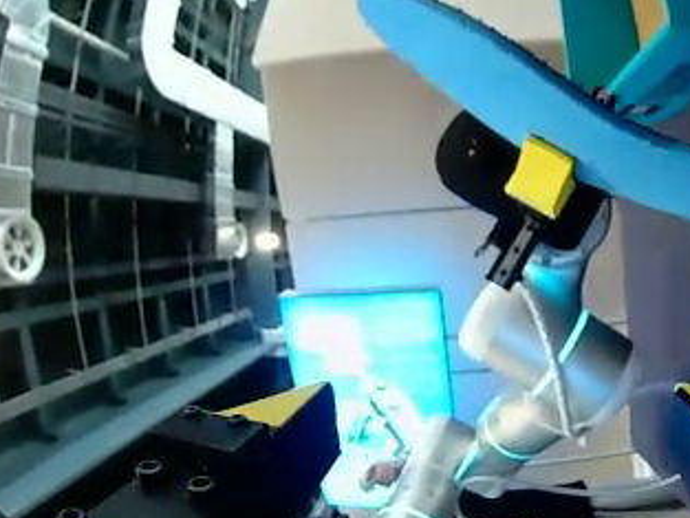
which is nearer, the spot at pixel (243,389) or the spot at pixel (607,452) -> spot at pixel (607,452)
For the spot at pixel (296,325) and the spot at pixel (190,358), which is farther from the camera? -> spot at pixel (190,358)
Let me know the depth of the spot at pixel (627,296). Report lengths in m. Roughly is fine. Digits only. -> 0.8
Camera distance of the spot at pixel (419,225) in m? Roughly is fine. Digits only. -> 2.0
